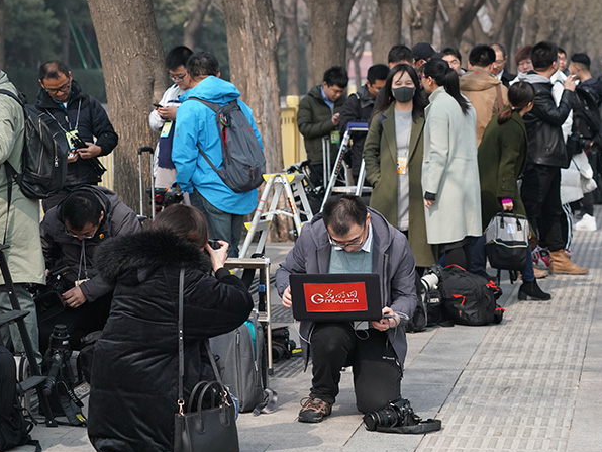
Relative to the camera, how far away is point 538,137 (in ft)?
56.0

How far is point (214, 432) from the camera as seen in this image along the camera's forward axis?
27.2 feet

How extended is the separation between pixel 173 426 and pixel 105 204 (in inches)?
137

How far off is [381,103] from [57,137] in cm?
431

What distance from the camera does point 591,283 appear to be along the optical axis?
17.7 meters

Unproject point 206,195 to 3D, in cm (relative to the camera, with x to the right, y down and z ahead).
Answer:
(-68, -22, 1397)

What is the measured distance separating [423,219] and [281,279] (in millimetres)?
4696

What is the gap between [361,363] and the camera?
10075 millimetres

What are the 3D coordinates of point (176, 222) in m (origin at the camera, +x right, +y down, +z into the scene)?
(-0.55, -0.01, 8.65)

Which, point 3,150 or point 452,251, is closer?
point 3,150

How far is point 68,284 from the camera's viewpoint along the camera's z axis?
11601 mm

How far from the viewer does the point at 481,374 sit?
39.0 ft

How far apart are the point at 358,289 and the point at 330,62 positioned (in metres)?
18.5

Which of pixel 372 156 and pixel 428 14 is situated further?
pixel 428 14

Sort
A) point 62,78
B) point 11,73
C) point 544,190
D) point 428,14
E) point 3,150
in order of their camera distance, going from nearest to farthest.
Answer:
point 3,150, point 62,78, point 544,190, point 428,14, point 11,73

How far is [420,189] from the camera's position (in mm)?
14631

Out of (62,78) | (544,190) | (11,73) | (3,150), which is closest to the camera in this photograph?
(3,150)

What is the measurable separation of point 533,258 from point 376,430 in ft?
28.6

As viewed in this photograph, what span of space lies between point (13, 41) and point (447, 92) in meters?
57.8

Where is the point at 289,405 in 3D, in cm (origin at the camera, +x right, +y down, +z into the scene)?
(-6, 99, 1072)

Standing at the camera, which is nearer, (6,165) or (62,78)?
(6,165)

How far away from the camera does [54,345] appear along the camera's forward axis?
34.2ft

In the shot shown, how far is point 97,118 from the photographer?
1429 cm
